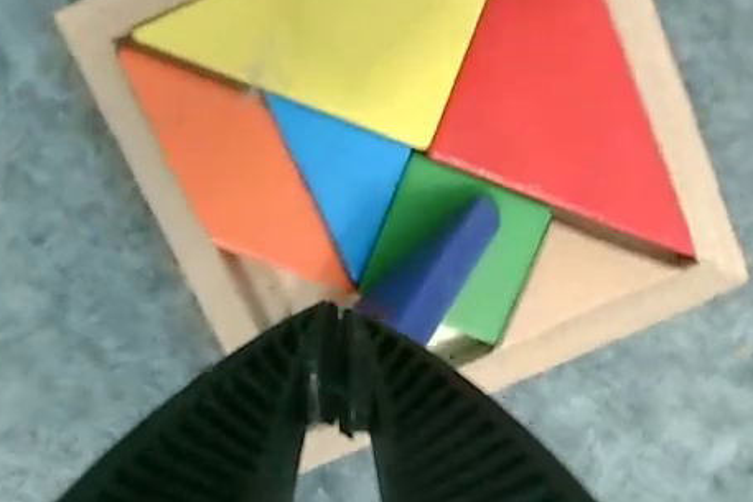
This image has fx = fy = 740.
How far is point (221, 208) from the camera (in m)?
0.168
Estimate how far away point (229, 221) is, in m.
0.168
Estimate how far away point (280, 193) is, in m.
0.167
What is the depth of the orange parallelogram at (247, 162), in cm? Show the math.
True span ≈ 2.5 cm
Edge pixels: (185, 194), (282, 146)
Apparent span = √((282 - 185)² + (194 - 146)²) = 108 px
Depth = focal length · true span / apparent span = 740 · 2.5 / 108 = 17.1 cm
